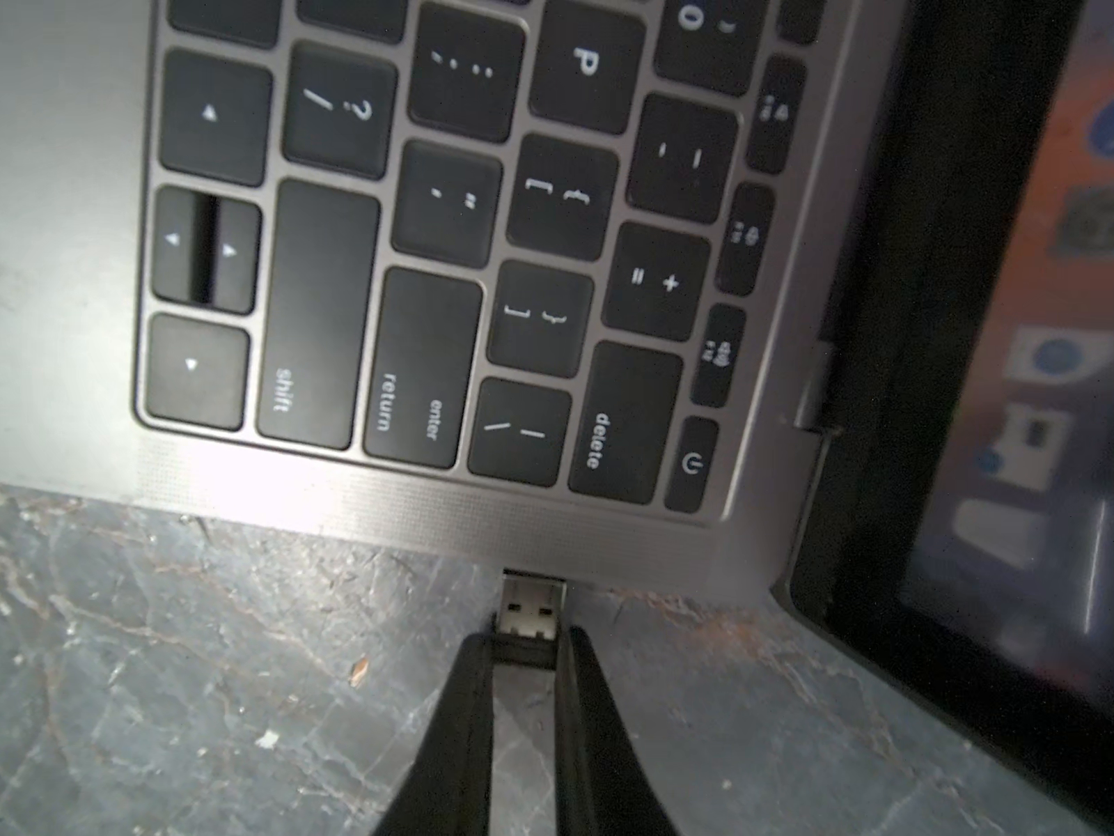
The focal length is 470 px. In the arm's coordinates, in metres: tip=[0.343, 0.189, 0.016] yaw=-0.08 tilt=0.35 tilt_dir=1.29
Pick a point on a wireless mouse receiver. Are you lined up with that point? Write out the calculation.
Wireless mouse receiver: pixel (531, 612)
Spot straight below the gripper: (525, 671)
Error right in the image ≈ 0.001 m
Error up in the image ≈ 0.011 m
Image right, in the arm's axes = (cos(yaw), sin(yaw)) = (cos(-0.08), sin(-0.08)) = (0.997, -0.080)
Image up, in the arm's axes = (-sin(yaw), cos(yaw)) = (0.080, 0.997)
Move = error right · image right + error up · image up = 0.001 · (0.997, -0.080) + 0.011 · (0.080, 0.997) = (0.002, 0.011) m
Goal = tip + move = (0.343, 0.189) + (0.002, 0.011) = (0.345, 0.200) m
Length of the move = √(0.002² + 0.011²) = 0.011 m
Lined up (within 0.02 m)? 0.011 < 0.02, so yes
